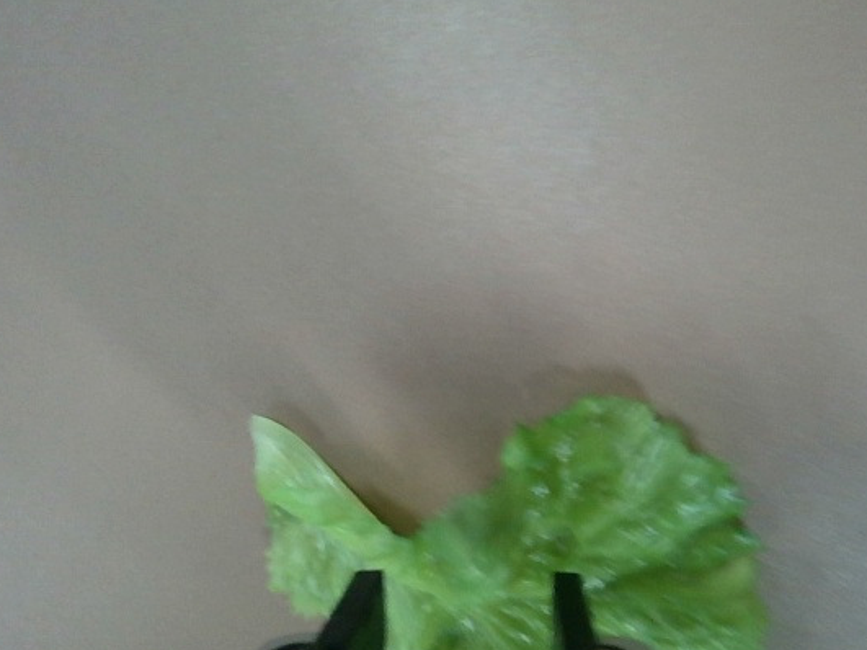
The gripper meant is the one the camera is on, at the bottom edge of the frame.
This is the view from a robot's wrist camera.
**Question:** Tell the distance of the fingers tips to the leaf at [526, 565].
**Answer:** About 0.04 metres

